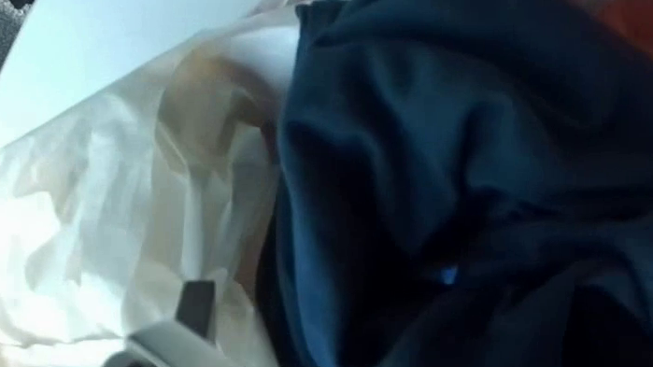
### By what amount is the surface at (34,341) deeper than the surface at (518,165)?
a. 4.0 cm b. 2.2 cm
a

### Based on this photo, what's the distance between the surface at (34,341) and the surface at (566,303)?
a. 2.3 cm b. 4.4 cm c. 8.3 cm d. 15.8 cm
d

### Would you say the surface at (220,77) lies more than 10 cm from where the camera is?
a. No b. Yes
b

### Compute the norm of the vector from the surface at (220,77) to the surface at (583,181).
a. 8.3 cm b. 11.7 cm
b

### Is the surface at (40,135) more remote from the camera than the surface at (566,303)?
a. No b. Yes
b

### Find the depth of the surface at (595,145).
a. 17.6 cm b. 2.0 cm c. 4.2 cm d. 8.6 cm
a

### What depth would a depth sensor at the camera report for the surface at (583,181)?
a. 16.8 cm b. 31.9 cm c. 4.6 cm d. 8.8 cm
a

